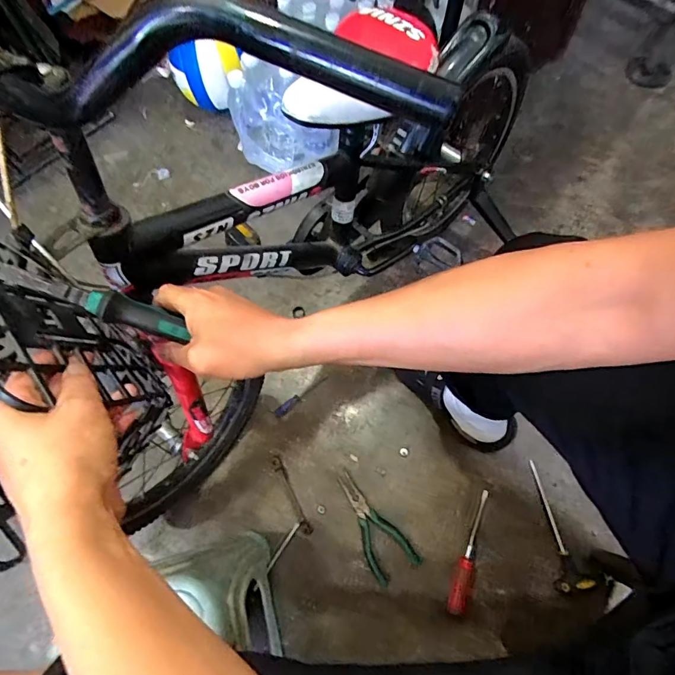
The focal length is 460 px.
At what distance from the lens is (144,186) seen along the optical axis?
108.1 centimetres

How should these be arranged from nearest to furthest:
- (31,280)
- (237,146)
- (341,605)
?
(31,280)
(341,605)
(237,146)

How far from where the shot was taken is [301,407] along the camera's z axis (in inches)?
34.29

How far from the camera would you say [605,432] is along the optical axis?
1.272 feet

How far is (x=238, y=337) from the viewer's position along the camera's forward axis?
0.363 meters

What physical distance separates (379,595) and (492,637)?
0.590ft

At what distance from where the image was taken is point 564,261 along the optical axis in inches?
11.52

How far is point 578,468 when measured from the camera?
0.415 metres

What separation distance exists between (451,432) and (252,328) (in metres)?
0.581

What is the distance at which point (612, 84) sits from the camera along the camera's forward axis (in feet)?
3.692

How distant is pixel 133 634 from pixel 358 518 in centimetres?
60.5

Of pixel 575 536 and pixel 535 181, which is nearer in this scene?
pixel 575 536

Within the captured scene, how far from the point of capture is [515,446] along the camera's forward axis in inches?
32.32

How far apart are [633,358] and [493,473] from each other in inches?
22.45

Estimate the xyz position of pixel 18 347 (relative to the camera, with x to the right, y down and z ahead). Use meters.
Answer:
(-0.225, 0.007, 0.320)

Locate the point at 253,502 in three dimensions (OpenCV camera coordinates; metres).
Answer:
(-0.148, 0.291, 0.803)

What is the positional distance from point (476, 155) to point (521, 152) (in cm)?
33.5

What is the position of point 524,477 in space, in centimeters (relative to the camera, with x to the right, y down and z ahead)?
(33.1, 24.7, 80.4)

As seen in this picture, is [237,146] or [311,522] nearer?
[311,522]

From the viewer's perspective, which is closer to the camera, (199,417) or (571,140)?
(199,417)

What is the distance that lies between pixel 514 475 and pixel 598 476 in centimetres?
43.6

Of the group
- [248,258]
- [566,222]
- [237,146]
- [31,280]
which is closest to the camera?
[31,280]

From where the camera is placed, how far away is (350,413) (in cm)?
85.8
